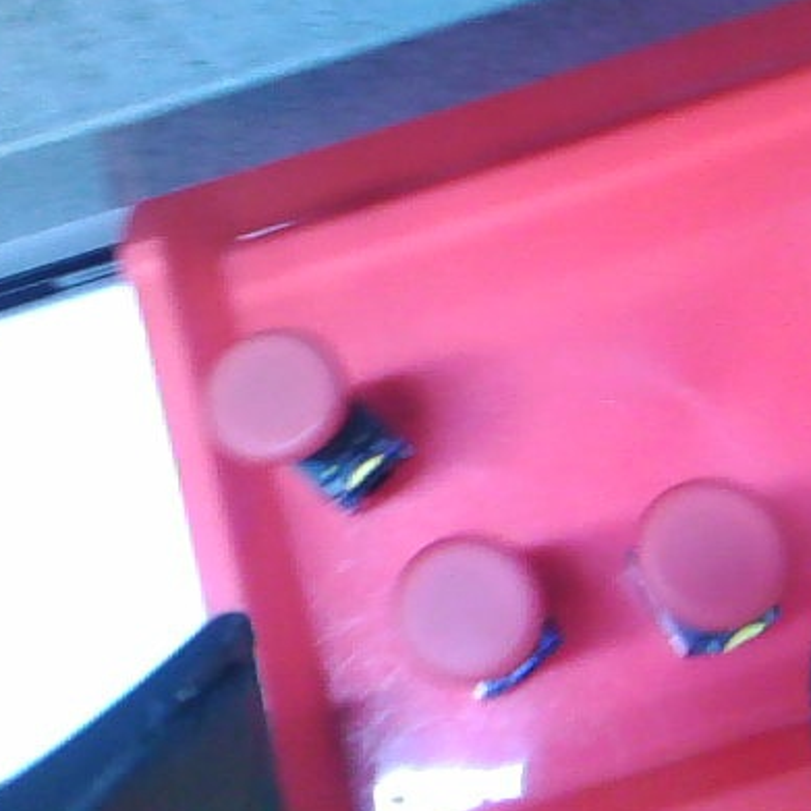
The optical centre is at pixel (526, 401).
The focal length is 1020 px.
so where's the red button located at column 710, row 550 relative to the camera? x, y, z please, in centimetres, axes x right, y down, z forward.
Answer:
[4.5, 3.7, 25.2]
